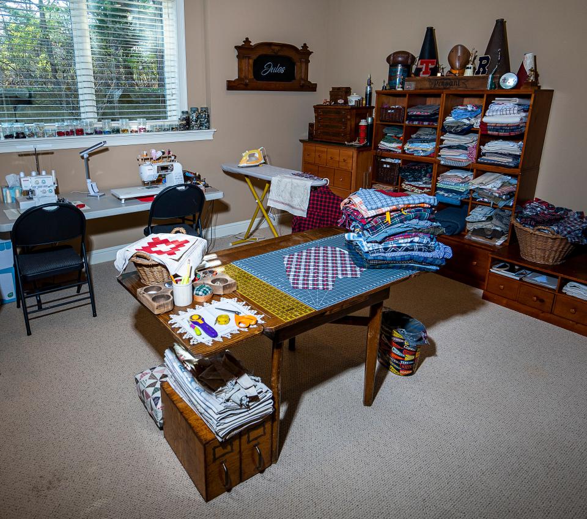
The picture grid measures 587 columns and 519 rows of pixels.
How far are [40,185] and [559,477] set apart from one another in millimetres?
3482

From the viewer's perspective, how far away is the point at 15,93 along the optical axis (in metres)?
3.59

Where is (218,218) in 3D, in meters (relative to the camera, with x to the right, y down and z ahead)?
(-0.77, -0.42, 4.93)

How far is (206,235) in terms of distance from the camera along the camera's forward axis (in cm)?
485

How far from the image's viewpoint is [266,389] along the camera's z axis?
1865mm

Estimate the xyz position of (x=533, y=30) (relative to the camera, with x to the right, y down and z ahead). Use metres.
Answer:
(1.81, -1.72, 3.63)

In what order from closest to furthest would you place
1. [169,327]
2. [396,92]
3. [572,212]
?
1. [169,327]
2. [572,212]
3. [396,92]

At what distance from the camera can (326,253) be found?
91.8 inches

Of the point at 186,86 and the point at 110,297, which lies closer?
the point at 110,297

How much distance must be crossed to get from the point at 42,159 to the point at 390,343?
297 cm

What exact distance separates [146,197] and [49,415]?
1.94 meters

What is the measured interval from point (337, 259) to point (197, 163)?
272cm

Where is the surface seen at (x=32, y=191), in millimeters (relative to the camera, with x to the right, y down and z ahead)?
(-1854, -479, 3420)

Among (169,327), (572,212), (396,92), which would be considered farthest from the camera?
(396,92)

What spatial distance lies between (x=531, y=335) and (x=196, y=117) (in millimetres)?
3271

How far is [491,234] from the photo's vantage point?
12.4 feet

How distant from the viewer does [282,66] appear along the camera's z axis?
4836 millimetres

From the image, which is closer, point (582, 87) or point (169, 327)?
point (169, 327)

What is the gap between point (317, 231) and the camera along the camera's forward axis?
2.68m

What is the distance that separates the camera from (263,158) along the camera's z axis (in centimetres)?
486

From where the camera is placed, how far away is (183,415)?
73.1 inches

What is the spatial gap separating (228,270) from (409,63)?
3.07 m

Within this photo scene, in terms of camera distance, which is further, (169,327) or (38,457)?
(38,457)
